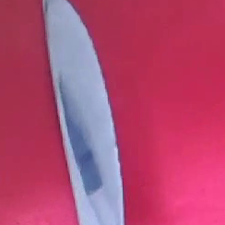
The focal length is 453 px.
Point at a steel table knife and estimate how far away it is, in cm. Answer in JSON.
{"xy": [87, 143], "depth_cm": 14.3}
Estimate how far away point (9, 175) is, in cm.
13.9
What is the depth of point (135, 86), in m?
0.15
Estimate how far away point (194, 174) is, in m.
0.14
